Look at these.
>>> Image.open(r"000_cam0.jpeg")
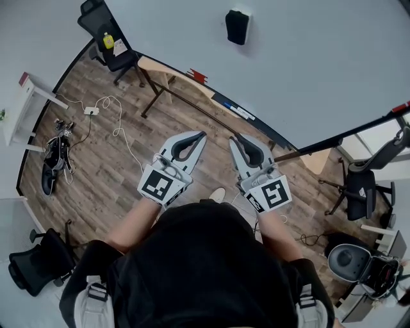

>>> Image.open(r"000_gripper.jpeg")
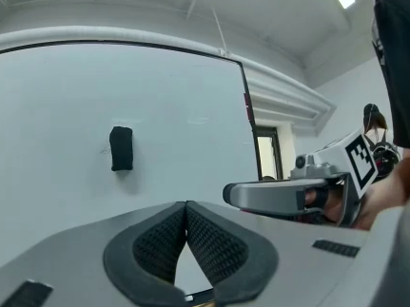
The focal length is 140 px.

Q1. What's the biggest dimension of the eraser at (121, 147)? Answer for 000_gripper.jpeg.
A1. About 115 mm, I think.

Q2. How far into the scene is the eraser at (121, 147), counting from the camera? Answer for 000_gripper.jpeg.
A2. It's about 353 mm away.

